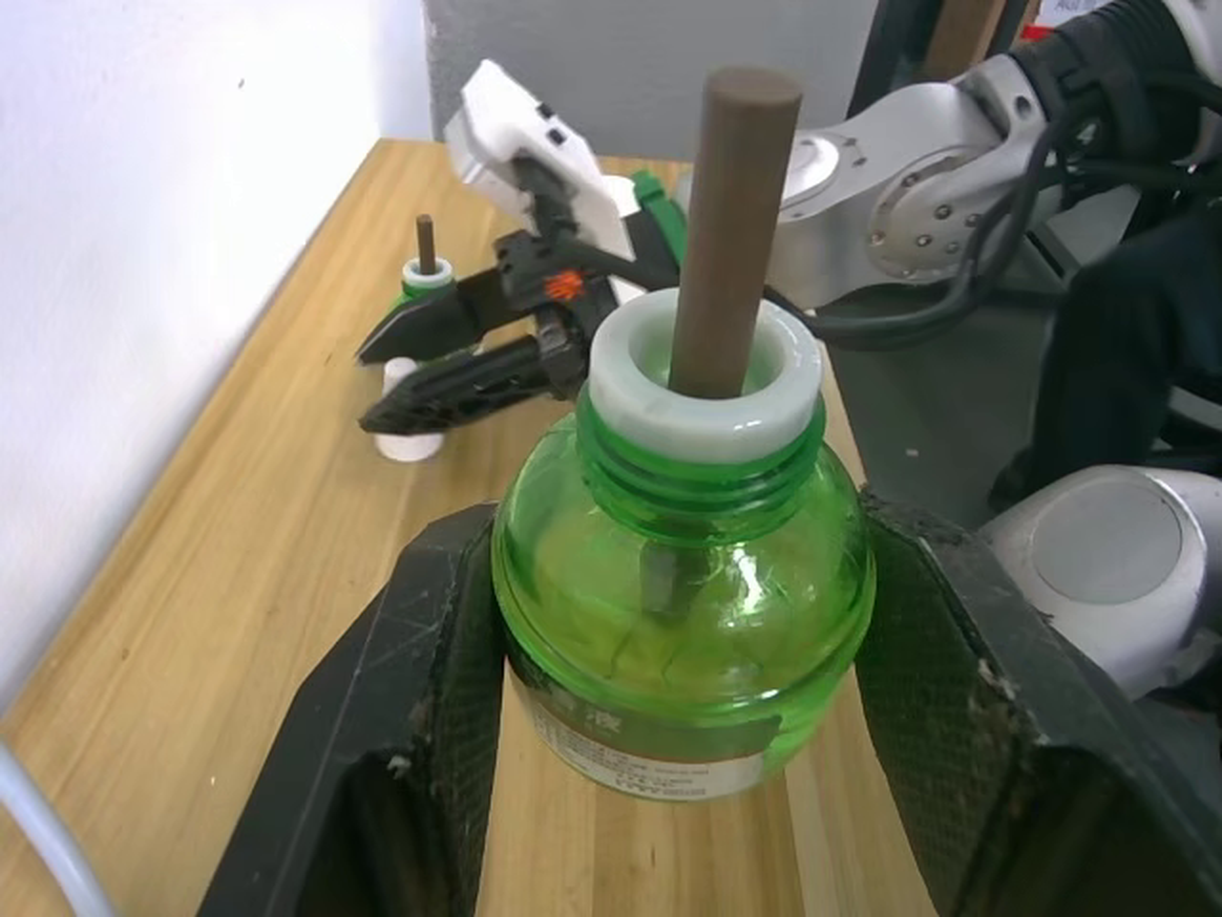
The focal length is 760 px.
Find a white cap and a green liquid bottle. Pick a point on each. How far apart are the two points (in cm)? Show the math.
White cap: at (422, 447), depth ≈ 31.0 cm
Green liquid bottle: at (684, 562), depth ≈ 7.1 cm
Offset in the image plane ≈ 8.6 cm
Depth offset = 31.0 − 7.1 = 23.9 cm
Distance = √(offset in the image plane² + depth offset²) = √(8.6² + 23.9²) = 25.4 cm
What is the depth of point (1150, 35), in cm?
22.7
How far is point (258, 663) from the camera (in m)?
0.24
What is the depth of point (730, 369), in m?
0.07
